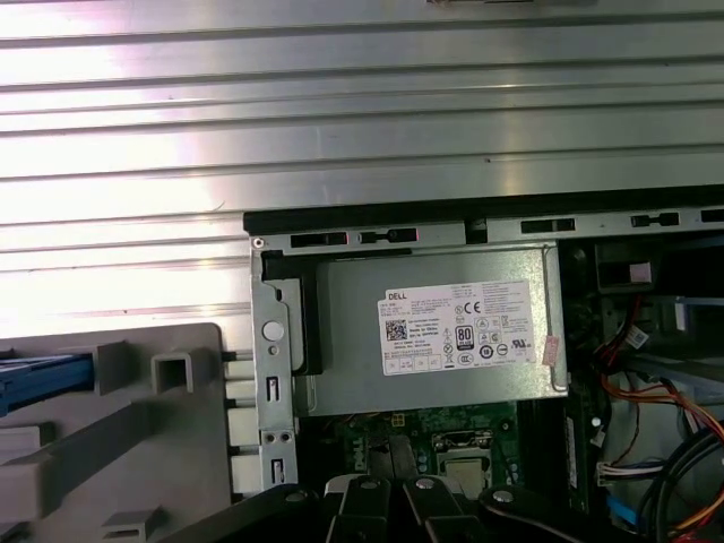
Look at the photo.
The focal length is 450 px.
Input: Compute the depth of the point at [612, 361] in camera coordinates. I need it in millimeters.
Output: Around 326 mm.
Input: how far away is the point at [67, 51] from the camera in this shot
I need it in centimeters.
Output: Estimated at 38.3 cm.
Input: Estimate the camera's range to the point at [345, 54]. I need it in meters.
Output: 0.389 m or so.
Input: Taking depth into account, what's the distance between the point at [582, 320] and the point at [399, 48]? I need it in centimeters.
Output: Roughly 28.0 cm in a straight line.
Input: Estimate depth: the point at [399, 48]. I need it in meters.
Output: 0.390 m or so.
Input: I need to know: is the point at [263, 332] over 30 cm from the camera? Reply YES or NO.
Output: NO.
